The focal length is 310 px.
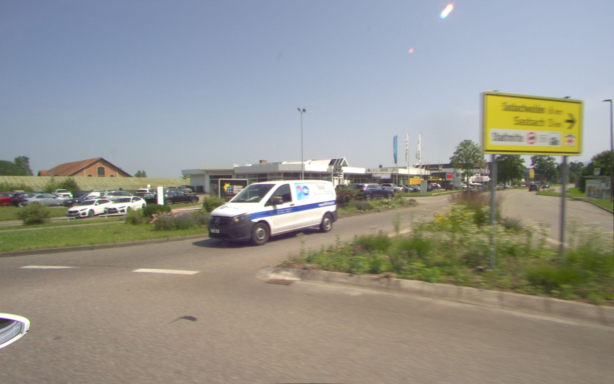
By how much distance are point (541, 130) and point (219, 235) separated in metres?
7.92

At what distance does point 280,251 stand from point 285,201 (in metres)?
2.40

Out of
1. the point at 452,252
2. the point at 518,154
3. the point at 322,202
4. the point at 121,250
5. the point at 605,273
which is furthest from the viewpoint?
the point at 322,202

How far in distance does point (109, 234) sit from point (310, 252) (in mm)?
8277

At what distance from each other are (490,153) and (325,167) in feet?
158

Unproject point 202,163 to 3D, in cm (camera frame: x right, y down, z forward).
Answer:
(-1826, -584, 5469)

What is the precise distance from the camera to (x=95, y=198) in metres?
28.1

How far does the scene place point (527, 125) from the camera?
551 cm

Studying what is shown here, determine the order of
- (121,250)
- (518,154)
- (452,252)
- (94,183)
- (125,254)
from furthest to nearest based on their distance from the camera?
(94,183) > (121,250) > (125,254) > (452,252) > (518,154)

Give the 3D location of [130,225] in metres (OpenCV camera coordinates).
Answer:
(-8.00, 1.22, 14.23)

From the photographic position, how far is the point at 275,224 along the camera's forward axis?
31.3 ft

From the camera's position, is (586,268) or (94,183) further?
(94,183)

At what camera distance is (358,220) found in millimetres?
15612

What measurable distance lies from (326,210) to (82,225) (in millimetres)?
13688

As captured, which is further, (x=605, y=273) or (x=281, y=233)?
(x=281, y=233)

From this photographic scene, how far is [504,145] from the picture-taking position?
17.5 feet

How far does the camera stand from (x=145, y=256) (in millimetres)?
7894

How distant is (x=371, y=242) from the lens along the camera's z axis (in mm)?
7173

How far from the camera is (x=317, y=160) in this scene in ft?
187

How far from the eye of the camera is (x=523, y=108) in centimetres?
551

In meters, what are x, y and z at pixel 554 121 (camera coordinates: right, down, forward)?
(4.51, -1.33, 5.72)

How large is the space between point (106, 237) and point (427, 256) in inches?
406

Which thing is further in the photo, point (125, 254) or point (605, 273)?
point (125, 254)
